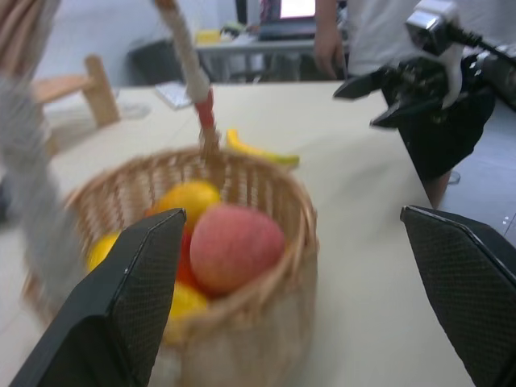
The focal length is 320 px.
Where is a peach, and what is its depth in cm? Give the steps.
Position in the image: (237, 242)
Opposite edges: (192, 269), (269, 218)
Size in pixels = √((269 − 192)² + (269 − 218)²) = 92 px
Physical size ≈ 6.4 cm
Depth = focal length × physical size ÷ size in pixels = 320 × 6.4 ÷ 92 = 22.3 cm
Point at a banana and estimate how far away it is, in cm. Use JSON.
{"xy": [291, 160], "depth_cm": 45.2}
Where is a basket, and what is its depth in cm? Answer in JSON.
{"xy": [253, 334], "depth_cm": 16.5}
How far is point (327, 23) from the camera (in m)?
0.794
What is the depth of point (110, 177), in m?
0.270
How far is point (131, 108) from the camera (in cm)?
73.6
